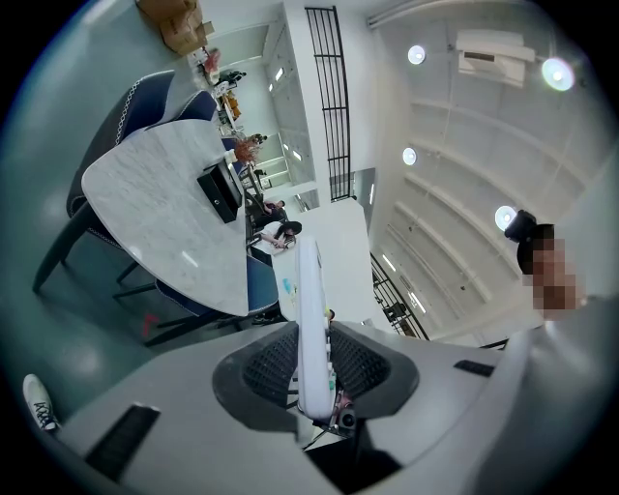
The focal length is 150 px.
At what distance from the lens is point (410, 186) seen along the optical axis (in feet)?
15.568

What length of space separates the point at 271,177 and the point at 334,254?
451.5cm

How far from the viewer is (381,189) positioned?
5245 millimetres

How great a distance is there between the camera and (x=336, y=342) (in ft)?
0.314

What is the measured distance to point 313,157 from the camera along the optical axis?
3.892m

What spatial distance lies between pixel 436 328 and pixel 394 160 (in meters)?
6.841

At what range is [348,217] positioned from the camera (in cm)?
408.7

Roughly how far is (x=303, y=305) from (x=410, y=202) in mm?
6588

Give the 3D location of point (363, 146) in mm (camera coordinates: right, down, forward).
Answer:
(1628, -3304, 3954)

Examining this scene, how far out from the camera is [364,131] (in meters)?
3.573

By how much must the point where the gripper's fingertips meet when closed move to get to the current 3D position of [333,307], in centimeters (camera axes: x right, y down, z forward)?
(40.8, 109.3, 264.0)

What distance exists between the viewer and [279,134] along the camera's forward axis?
4.737 metres

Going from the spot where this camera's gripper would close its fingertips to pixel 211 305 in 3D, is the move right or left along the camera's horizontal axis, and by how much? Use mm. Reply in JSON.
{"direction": "left", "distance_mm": 284}

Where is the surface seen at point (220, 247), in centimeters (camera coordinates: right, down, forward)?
(-34.9, -1.1, 50.2)

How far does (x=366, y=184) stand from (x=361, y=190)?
331mm

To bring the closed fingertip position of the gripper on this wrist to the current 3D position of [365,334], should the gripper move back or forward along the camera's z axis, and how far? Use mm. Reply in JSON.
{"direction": "back", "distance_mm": 28}

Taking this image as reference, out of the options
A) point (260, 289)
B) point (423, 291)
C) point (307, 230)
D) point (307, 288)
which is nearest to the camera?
point (307, 288)

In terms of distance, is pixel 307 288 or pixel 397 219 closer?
pixel 307 288

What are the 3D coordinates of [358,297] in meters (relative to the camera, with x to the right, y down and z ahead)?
(0.948, 0.975, 2.846)

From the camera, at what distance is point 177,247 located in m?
0.282

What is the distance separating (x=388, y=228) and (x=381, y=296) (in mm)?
3659

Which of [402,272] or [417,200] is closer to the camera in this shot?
[417,200]

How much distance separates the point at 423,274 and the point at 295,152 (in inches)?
273.21

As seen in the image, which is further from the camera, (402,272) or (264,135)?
(402,272)

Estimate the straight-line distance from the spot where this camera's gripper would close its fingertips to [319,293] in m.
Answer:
0.019

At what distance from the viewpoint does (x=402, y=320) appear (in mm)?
3817

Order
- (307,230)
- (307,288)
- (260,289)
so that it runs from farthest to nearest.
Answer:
(307,230) > (260,289) > (307,288)
